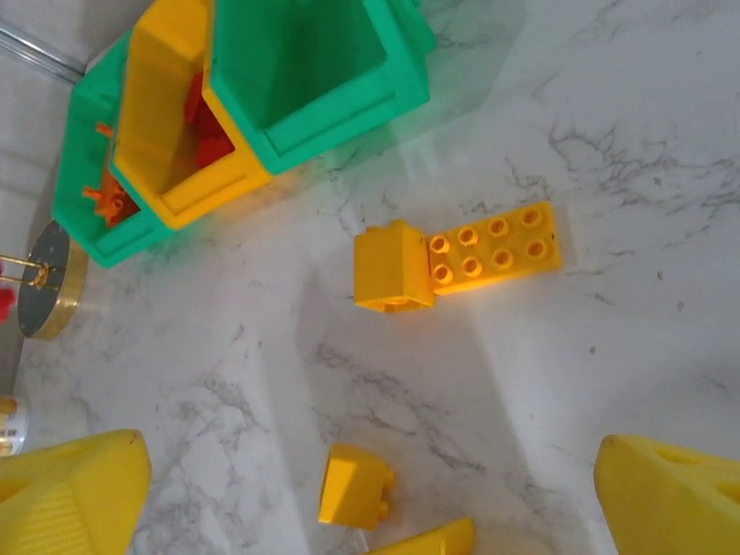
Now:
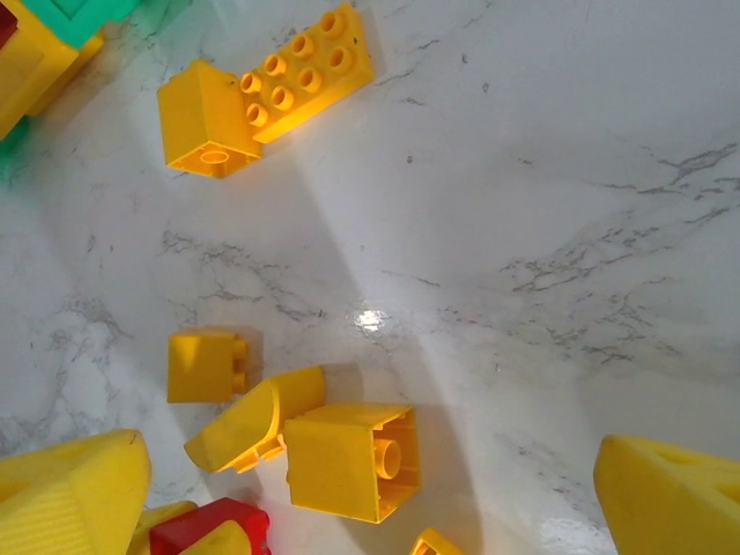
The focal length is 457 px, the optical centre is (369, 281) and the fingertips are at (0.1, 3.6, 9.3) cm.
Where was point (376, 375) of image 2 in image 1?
[532, 543]
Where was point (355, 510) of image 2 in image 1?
out of view
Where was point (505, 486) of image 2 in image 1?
out of view
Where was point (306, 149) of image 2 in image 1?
[482, 311]
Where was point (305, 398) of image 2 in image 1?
[461, 552]
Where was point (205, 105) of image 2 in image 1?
[404, 263]
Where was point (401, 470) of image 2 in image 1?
out of view
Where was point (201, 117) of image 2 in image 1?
[400, 274]
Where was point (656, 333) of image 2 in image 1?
out of view
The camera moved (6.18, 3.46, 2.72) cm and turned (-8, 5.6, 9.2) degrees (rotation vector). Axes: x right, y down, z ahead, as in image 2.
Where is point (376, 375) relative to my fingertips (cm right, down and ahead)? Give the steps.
Match in image 1: (532, 543)
Lens distortion: small
With the camera's turn undone = (532, 543) rotated by (8, -5.6, -9.2) degrees = (506, 435)
Disparity in x = 506 − 376 = 130 px
Pixels from centre = 506 − 369 = 137 px
Depth = (focal length × move right − pixels from centre × move ahead) / disparity = (457 × 6.18 − 137 × 2.72) / 130 = (2824.26 − 372.64) / 130 = 2451.62 / 130 = 18.9 cm
Right of the camera = (x − centre x) × depth / focal length = (376 − 369) × 18.9 / 457 = 0.3 cm
Down from the camera = (y − centre y) × depth / focal length = (375 − 281) × 18.9 / 457 = 3.9 cm
Offset = (right, down, depth) − fingertips = (0.3, 3.9, 18.9) − (0.1, 3.6, 9.3) = (0.2, 0.3, 9.6) cm
Between the fingers? no
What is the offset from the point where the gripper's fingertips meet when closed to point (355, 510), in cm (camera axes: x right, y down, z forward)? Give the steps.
Match in image 1: out of view, so can't triangulate
Depth by eye ≈ 15.1 cm
Right of the camera = (x − centre x) × depth / focal length = (355 − 369) × 15.1 / 457 = -0.5 cm
Down from the camera = (y − centre y) × depth / focal length = (510 − 281) × 15.1 / 457 = 7.6 cm
Offset = (right, down, depth) − fingertips = (-0.5, 7.6, 15.1) − (0.1, 3.6, 9.3) = (-0.6, 4.0, 5.8) cm
Between the fingers? no
